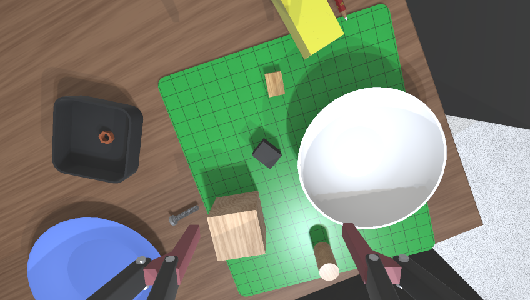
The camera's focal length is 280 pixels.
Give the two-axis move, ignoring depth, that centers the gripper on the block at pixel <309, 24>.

4.2 cm right, then 15.2 cm up.

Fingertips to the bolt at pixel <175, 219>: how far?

27.2 cm.

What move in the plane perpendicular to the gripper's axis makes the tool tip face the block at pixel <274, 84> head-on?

0.6 cm right, then 8.9 cm up.

